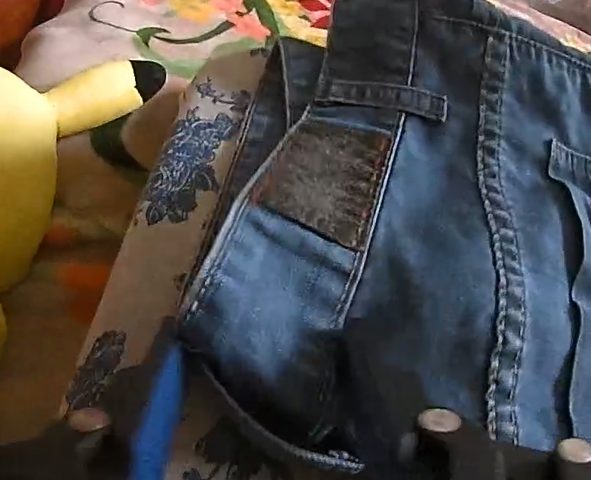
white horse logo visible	false
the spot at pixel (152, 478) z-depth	2.9 inches
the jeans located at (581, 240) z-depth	6.5 inches
